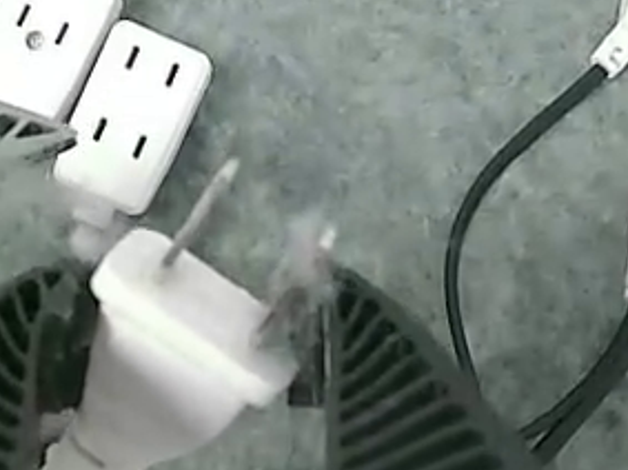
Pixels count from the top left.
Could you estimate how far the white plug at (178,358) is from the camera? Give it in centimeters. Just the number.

11.7

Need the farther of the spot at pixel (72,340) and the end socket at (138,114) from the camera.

end socket at (138,114)

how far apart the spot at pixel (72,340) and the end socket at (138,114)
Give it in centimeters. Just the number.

16.1

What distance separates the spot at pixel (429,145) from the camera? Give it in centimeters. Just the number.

29.4

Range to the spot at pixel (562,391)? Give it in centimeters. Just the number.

28.9

